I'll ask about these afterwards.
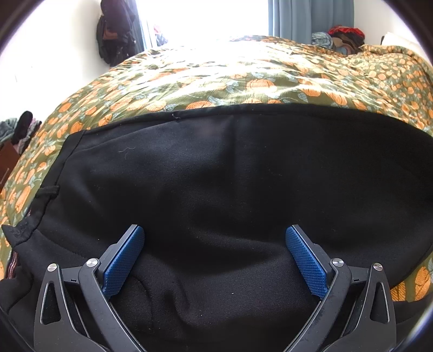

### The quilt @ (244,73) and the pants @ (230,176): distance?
approximately 22.2 centimeters

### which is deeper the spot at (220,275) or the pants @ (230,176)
the pants @ (230,176)

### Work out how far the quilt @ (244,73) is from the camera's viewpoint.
approximately 24.2 centimeters

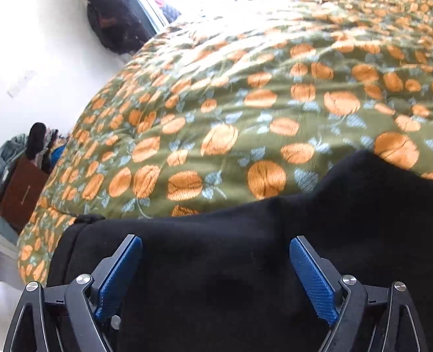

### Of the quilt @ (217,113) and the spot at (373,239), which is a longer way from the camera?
the quilt @ (217,113)

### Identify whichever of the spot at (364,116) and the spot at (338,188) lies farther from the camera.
the spot at (364,116)

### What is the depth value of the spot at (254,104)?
approximately 25.7 centimeters

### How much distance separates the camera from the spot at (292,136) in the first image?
approximately 13.6 centimeters

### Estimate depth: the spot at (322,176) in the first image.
approximately 11.2 centimeters

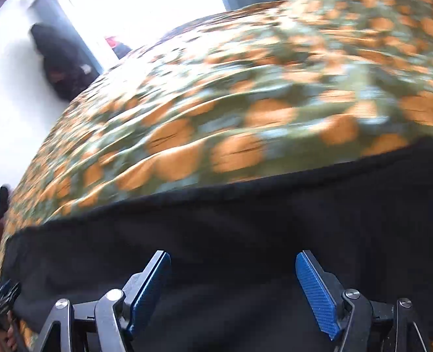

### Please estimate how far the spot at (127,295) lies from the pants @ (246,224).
approximately 8.2 centimeters

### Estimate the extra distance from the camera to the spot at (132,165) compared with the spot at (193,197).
approximately 6.8 centimeters

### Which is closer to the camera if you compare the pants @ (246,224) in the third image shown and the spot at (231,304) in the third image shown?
the spot at (231,304) in the third image shown

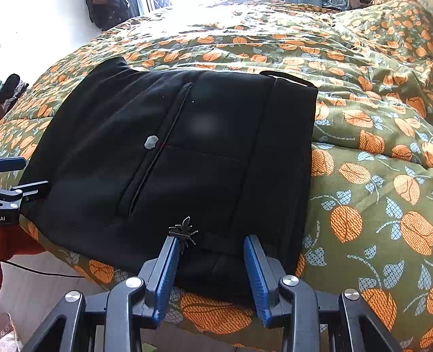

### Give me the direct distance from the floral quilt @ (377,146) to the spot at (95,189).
approximately 27.6 centimeters

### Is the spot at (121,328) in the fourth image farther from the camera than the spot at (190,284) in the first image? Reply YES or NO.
NO

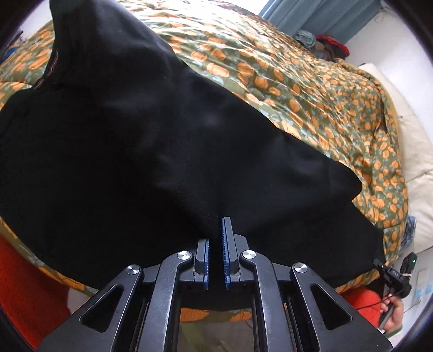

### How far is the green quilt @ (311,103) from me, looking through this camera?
approximately 39.7 centimeters

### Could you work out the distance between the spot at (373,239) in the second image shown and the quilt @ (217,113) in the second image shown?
approximately 24.5 centimeters

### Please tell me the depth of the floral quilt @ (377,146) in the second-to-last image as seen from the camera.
approximately 17.7 centimeters

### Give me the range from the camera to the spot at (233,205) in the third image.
approximately 13.2 centimeters

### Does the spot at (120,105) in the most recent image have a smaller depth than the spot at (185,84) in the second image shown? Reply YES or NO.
YES

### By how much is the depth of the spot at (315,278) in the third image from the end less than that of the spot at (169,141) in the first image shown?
6.9 centimeters

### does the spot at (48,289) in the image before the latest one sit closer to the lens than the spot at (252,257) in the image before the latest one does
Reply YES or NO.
NO

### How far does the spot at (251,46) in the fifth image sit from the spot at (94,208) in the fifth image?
approximately 59.9 centimeters

